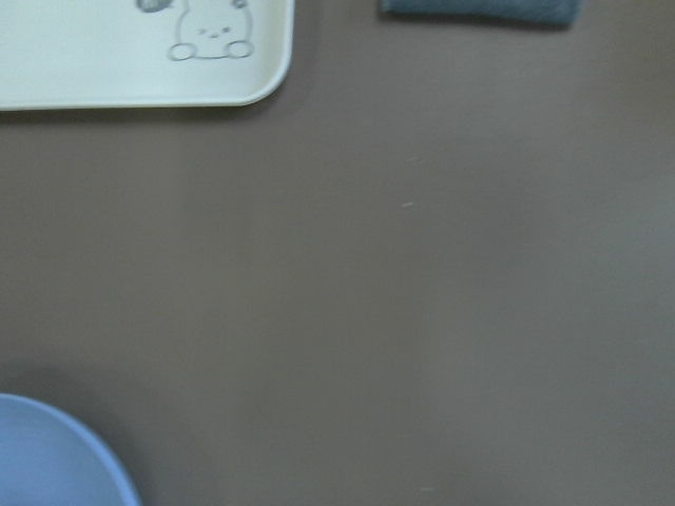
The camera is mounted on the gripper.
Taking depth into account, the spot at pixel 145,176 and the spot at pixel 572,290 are 289 mm apart.
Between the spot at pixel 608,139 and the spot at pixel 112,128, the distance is 328 mm.
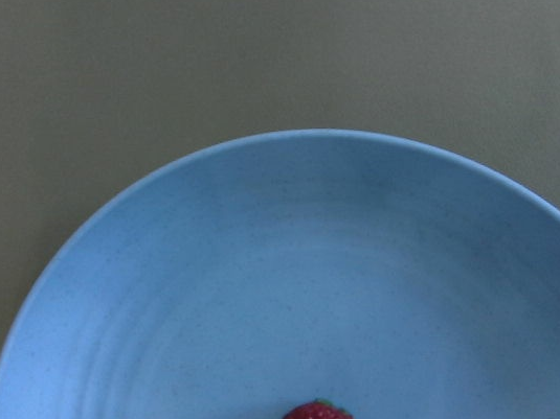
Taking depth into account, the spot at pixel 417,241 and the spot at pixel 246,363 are 76 mm apart.
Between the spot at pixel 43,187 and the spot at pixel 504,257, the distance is 177 mm.
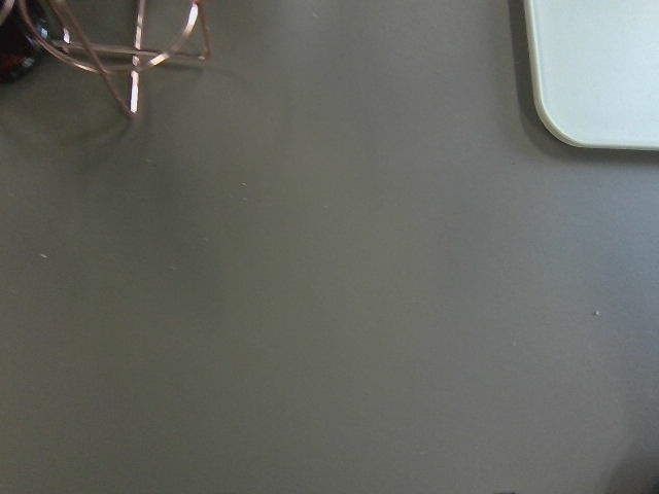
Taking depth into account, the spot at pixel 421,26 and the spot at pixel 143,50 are 190 mm apart.
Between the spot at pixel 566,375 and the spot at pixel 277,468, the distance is 198 mm.
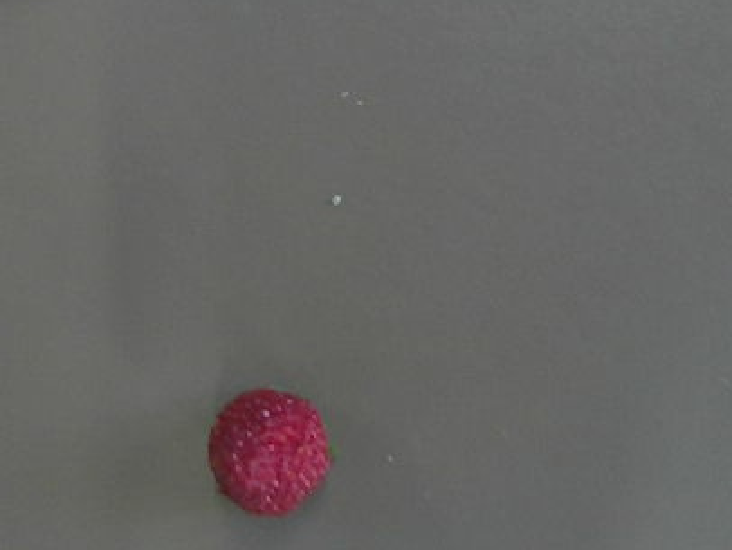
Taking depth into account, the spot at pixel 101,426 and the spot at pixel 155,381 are 21 mm apart.
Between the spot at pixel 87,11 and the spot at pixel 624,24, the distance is 151 mm.
